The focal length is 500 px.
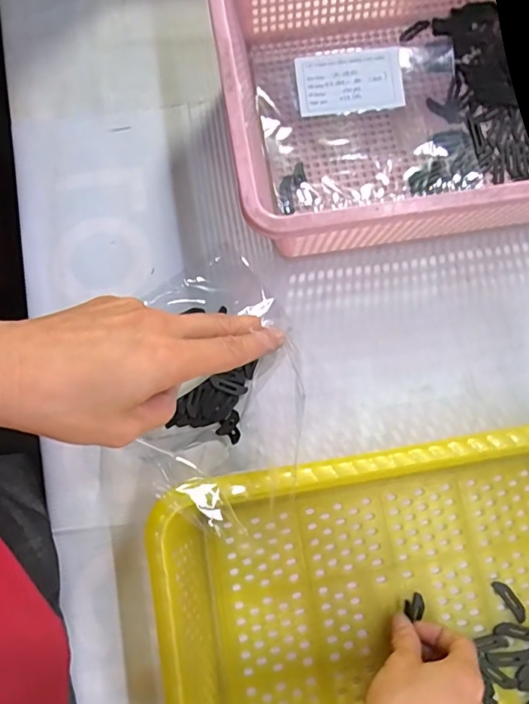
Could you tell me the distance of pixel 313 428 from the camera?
1.451ft

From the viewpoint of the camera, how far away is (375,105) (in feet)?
1.69

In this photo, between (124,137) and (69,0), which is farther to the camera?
(69,0)

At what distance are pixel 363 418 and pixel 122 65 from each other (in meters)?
0.44

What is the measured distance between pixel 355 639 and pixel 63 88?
1.920 ft

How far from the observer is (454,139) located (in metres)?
0.50

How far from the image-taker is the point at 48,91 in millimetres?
506

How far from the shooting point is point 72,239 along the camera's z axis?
1.568 ft

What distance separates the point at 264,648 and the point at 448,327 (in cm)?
31.8

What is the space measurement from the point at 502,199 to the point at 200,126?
1.015ft

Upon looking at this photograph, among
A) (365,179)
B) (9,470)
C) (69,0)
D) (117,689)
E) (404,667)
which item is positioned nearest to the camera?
(404,667)

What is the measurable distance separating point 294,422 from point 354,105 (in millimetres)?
333

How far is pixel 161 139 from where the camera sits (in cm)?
50.6

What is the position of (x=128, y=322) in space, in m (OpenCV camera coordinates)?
(-0.064, -0.014, 0.234)

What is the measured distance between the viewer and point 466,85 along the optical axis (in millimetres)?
516

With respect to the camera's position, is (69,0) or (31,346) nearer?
(31,346)

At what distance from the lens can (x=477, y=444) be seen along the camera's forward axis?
0.35 m

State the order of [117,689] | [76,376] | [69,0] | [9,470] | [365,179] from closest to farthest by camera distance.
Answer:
[76,376], [117,689], [9,470], [365,179], [69,0]

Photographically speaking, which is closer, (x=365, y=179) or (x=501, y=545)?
(x=501, y=545)

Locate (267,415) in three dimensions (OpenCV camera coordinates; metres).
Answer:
(0.002, 0.055, 0.434)

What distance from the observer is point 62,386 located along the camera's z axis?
20.8cm

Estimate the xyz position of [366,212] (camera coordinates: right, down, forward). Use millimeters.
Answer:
(71, -97, 345)

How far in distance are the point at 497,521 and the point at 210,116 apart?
1.552ft
